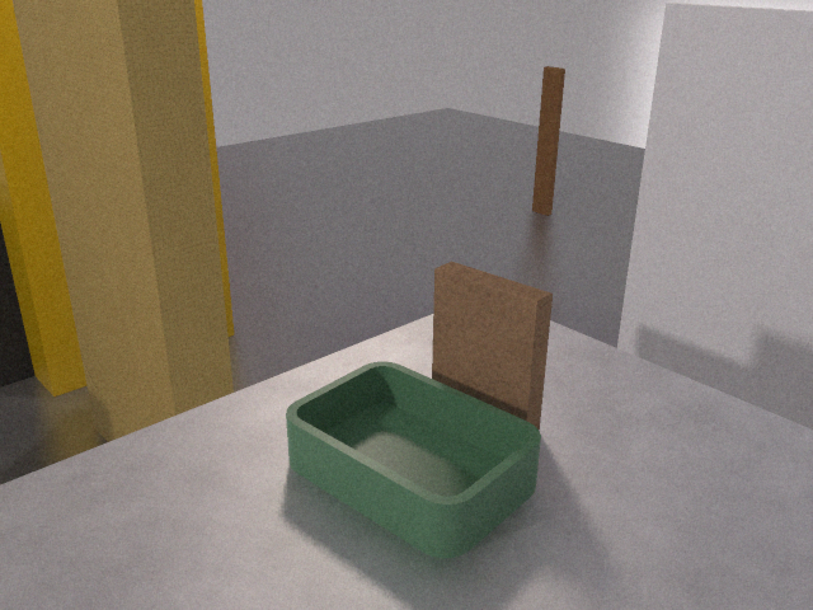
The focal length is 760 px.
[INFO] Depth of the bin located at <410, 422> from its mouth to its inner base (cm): 3.6 centimetres
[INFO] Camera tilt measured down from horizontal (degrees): 25 degrees
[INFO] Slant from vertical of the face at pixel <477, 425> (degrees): 0 degrees
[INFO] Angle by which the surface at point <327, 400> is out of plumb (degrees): 1 degree
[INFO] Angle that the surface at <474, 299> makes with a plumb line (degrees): 0 degrees
